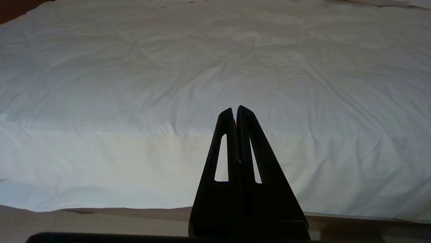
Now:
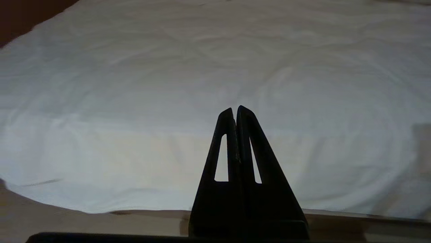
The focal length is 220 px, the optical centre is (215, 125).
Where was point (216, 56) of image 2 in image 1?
[154, 58]
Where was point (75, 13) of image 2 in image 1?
[36, 15]
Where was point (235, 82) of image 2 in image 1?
[162, 83]
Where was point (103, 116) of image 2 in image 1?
[32, 117]
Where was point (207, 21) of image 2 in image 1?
[161, 23]
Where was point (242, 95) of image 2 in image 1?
[164, 96]
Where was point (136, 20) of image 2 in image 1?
[93, 23]
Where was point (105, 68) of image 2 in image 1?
[45, 70]
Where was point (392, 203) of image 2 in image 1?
[321, 201]
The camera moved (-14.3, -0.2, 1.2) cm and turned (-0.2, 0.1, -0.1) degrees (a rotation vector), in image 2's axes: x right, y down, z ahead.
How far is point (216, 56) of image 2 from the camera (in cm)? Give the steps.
Match in image 1: (154, 58)
Lens distortion: small
Without the rotation = (154, 58) rotated by (0.2, -0.1, 0.1) degrees = (154, 57)
Shift in x = 154 − 216 = -62 px
Pixels from centre = 154 − 215 = -61 px
Depth = (focal length × move right − pixels from centre × move ahead) / shift = (220 × (-14.3) − (-61) × 1.2) / (-62) = (-3146 − (-73.2)) / (-62) = -3072.8 / (-62) = 49.6 cm
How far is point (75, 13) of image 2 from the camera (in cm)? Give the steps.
Match in image 1: (36, 15)
Lens distortion: small
Without the rotation = (36, 15) rotated by (0.2, -0.1, 0.1) degrees = (35, 14)
Shift in x = 35 − 75 = -40 px
Pixels from centre = 35 − 215 = -180 px
Depth = (focal length × move right − pixels from centre × move ahead) / shift = (220 × (-14.3) − (-180) × 1.2) / (-40) = (-3146 − (-216)) / (-40) = -2930 / (-40) = 73.2 cm
